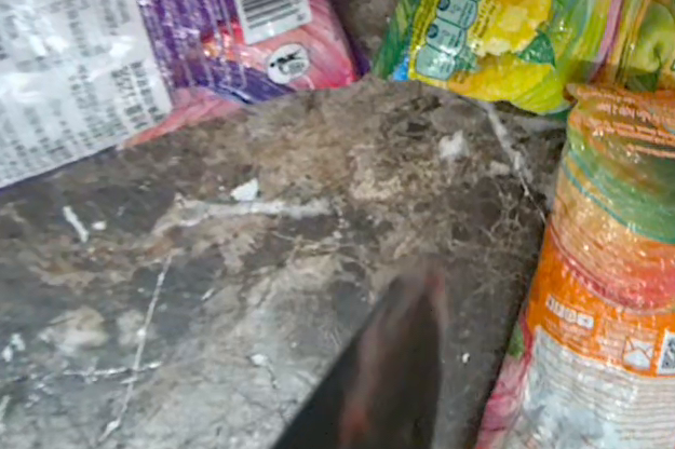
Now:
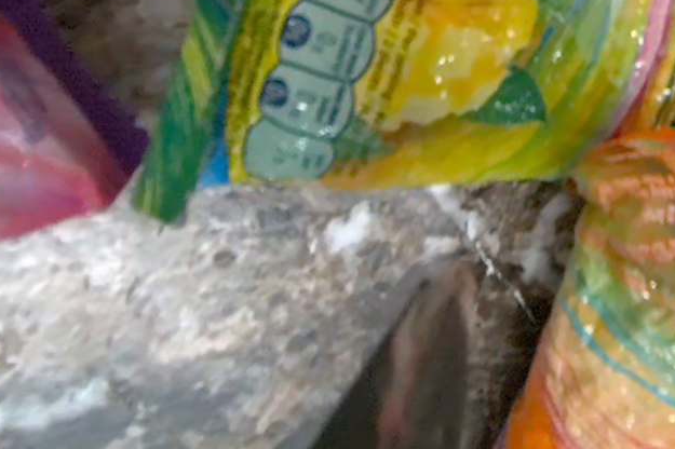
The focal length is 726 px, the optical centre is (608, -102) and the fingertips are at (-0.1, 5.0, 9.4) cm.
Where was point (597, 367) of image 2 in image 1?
[576, 196]
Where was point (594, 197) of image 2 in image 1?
[575, 94]
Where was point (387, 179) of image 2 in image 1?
[477, 90]
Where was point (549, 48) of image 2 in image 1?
[556, 24]
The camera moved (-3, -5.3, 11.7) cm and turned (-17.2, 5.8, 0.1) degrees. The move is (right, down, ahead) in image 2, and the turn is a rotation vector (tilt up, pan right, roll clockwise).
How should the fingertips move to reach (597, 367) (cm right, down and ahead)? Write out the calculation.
In image 1: (576, 196)
Lens distortion: small
Without the rotation = (576, 196) rotated by (17.2, -5.8, -0.1) degrees = (507, -35)
Parallax in y = -35 − 367 = -402 px
Pixels from centre = -35 − (-102) = 67 px
Depth = (focal length × move down − pixels from centre × move ahead) / parallax = (726 × (-5.3) − 67 × 11.7) / (-402) = (-3847.8 − 783.9) / (-402) = -4631.7 / (-402) = 11.5 cm
Right of the camera ≈ -0.2 cm
Down from the camera ≈ 7.0 cm
Offset = (right, down, depth) − fingertips = (-0.2, 7.0, 11.5) − (-0.1, 5.0, 9.4) = (-0.1, 2.0, 2.1) cm
Between the fingers? no
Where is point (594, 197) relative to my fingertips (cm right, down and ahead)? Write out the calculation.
In image 1: (575, 94)
Lens distortion: small
Without the rotation = (575, 94) rotated by (17.2, -5.8, -0.1) degrees = (503, -128)
Parallax in y = -128 − 197 = -325 px
Pixels from centre = -128 − (-102) = -26 px
Depth = (focal length × move down − pixels from centre × move ahead) / parallax = (726 × (-5.3) − (-26) × 11.7) / (-325) = (-3847.8 − (-304.2)) / (-325) = -3543.6 / (-325) = 10.9 cm
Right of the camera ≈ -0.2 cm
Down from the camera ≈ 4.2 cm
Offset = (right, down, depth) − fingertips = (-0.2, 4.2, 10.9) − (-0.1, 5.0, 9.4) = (-0.1, -0.8, 1.5) cm
Between the fingers? no
